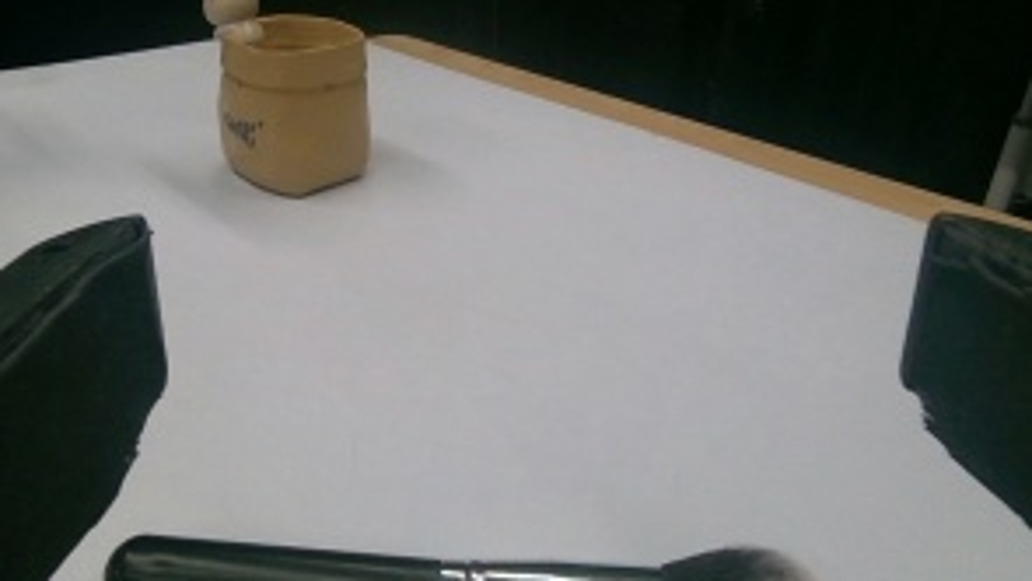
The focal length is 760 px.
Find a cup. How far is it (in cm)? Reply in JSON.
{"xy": [295, 99], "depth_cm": 37.1}
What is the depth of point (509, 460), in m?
0.23
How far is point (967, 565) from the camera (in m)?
0.20
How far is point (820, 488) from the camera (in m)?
0.22
